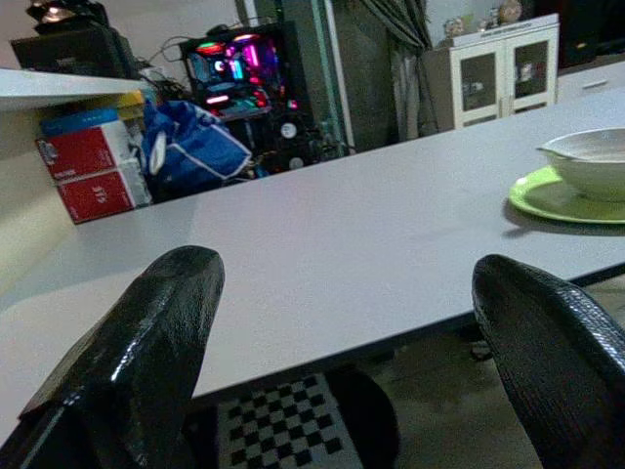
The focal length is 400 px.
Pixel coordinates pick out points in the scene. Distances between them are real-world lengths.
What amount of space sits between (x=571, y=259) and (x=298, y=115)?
100.2 centimetres

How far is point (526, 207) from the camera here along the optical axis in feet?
1.61

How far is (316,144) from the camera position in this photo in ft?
3.91

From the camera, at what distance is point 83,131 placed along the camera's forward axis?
0.88m

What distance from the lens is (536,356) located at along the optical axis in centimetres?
7.4

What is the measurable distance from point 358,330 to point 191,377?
0.28m

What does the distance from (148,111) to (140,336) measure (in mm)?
1067

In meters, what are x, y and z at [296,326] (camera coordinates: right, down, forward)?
(-0.021, 0.088, 0.375)

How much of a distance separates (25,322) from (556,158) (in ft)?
2.23

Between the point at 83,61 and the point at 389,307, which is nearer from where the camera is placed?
the point at 389,307

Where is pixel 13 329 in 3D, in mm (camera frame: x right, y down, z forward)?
(-375, 119, 484)

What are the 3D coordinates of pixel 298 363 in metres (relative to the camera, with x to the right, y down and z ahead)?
(-0.017, 0.108, 0.328)

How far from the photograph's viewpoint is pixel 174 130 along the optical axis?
99.7cm

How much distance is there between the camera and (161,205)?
89.0 centimetres

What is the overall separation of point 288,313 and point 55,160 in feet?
2.56

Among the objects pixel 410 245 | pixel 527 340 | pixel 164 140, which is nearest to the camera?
pixel 527 340

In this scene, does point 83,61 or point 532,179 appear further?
point 83,61

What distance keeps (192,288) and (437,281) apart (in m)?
0.35

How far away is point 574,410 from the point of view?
0.06 metres

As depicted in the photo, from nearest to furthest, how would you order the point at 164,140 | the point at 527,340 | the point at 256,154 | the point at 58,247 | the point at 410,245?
the point at 527,340 → the point at 410,245 → the point at 58,247 → the point at 164,140 → the point at 256,154

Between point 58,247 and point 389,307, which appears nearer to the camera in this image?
point 389,307

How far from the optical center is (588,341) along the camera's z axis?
6.3 centimetres

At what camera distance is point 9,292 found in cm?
60.2
